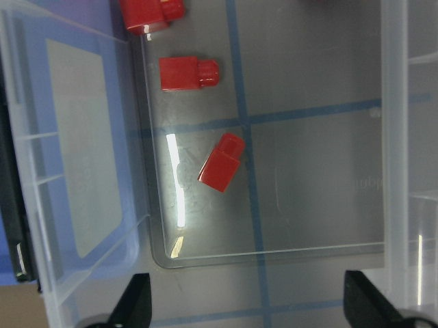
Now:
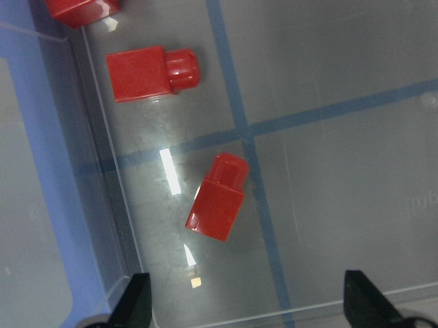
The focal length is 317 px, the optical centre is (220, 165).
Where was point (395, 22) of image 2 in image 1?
[357, 56]
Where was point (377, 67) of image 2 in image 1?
[341, 86]
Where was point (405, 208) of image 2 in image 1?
[351, 187]
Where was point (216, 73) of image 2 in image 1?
[229, 77]
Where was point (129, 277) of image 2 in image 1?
[150, 215]
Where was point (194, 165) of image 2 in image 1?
[206, 140]
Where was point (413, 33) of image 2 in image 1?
[368, 65]
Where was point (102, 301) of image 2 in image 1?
[135, 224]
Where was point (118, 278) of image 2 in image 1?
[144, 214]
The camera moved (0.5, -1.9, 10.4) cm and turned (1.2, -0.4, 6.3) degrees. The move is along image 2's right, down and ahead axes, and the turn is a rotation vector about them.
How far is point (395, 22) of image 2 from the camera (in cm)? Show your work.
In image 1: (357, 56)
Lens distortion: small
With the camera's turn undone = (357, 56) rotated by (-1.2, 0.4, -6.3) degrees = (346, 49)
Disparity in x = 346 - 395 = -49 px
Pixels from centre = 346 - 220 = 126 px
Depth = (focal length * move right - pixels from centre * move ahead) / disparity = (317 * 0.5 - 126 * 10.4) / (-49) = (158.5 - 1310.4) / (-49) = -1151.9 / (-49) = 23.5 cm
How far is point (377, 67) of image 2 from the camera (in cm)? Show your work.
In image 1: (341, 86)
Lens distortion: small
With the camera's turn undone = (341, 86) rotated by (-1.2, 0.4, -6.3) degrees = (334, 80)
Disparity in x = 334 - 377 = -43 px
Pixels from centre = 334 - 220 = 114 px
Depth = (focal length * move right - pixels from centre * move ahead) / disparity = (317 * 0.5 - 114 * 10.4) / (-43) = (158.5 - 1185.6) / (-43) = -1027.1 / (-43) = 23.9 cm
